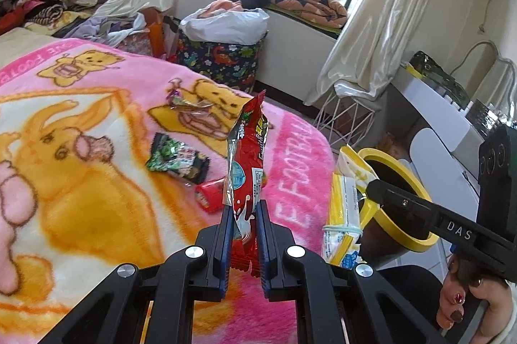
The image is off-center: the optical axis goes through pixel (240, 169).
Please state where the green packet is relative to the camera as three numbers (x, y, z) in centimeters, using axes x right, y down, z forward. (-7.6, 0.5, 25.6)
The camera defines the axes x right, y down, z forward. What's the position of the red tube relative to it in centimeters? (-3.5, 4.0, 23.0)
